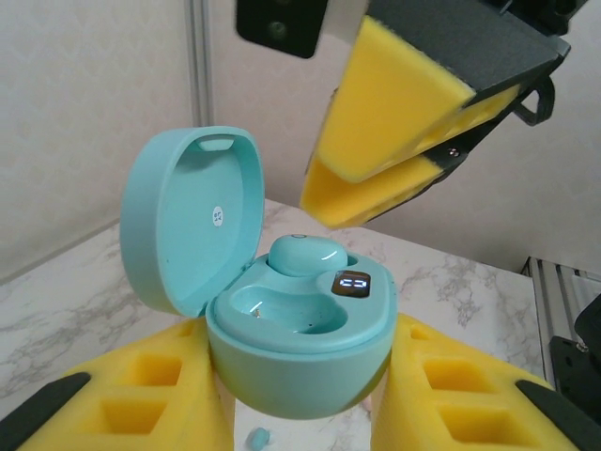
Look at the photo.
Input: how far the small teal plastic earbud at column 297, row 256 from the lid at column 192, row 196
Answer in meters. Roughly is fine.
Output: About 0.03m.
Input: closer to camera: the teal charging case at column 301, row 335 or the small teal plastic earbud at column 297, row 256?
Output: The teal charging case.
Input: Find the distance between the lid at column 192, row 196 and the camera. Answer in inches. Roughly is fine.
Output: About 4in.
